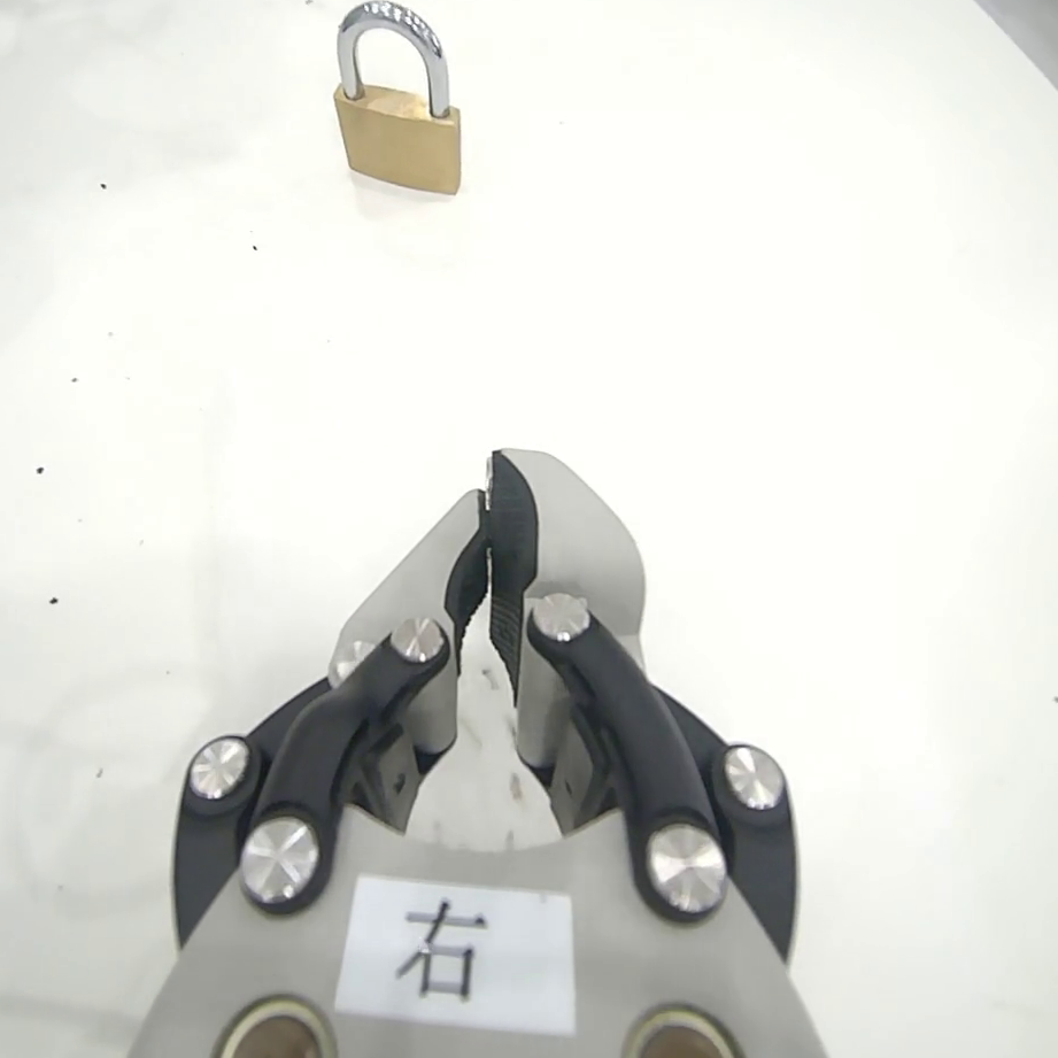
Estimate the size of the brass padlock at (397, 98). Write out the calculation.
True size ≈ 5.7 cm
Edges: (397, 4), (397, 183)
Size in the image = 183 − 4 = 179 px
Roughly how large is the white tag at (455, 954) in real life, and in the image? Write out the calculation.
True size ≈ 2.2 cm
Edges: (346, 944), (574, 966)
Size in the image = √((574 − 346)² + (966 − 944)²) = 229 px
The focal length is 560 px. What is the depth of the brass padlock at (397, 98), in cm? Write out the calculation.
Distance = focal length × true size ÷ size in the image = 560 × 5.7 ÷ 179 = 17.8 cm
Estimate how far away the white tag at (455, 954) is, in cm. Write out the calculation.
Distance = focal length × true size ÷ size in the image = 560 × 2.2 ÷ 229 = 5.4 cm
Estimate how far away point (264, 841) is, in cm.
5.7
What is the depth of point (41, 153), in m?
0.217
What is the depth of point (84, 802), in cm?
14.7
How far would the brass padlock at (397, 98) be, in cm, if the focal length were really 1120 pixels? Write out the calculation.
Distance = focal length × true size ÷ size in the image = 1120 × 5.7 ÷ 179 = 35.7 cm
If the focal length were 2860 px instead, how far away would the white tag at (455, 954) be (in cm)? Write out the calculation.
Distance = focal length × true size ÷ size in the image = 2860 × 2.2 ÷ 229 = 27.5 cm
